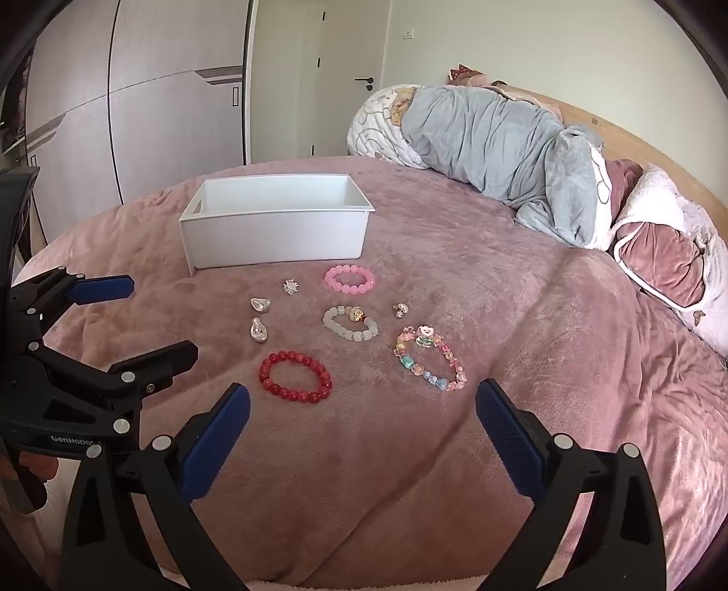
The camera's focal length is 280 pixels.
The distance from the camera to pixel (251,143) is 208.9 cm.
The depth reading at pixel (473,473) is 18.6 cm.
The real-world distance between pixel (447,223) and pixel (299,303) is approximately 44.1 cm.
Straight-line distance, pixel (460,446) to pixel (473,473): 3.0 cm.
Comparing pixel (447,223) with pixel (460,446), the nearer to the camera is pixel (460,446).
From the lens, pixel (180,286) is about 34.9 cm away.
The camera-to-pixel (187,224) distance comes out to 33.2 cm.
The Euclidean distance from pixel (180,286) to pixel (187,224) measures 9.1 cm.
